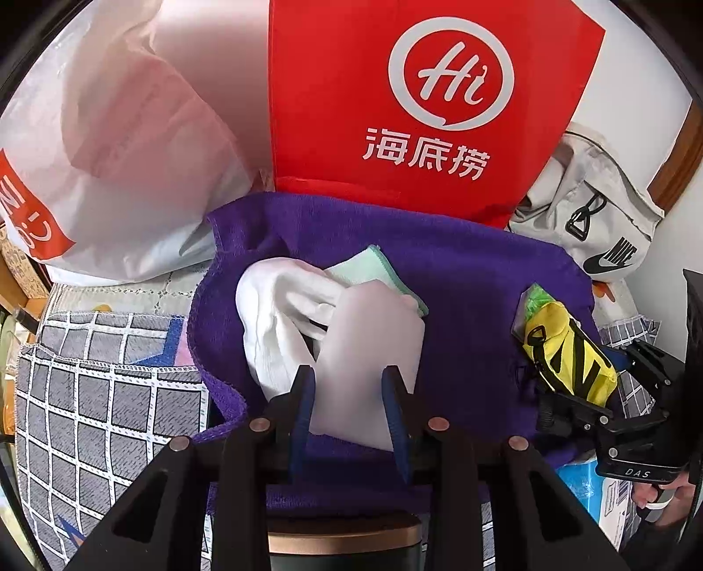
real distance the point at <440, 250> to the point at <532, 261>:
0.110 m
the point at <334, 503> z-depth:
0.103 m
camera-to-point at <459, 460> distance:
0.061 m
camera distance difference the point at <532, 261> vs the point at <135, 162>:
0.136 m
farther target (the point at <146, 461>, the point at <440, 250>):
the point at <440, 250>
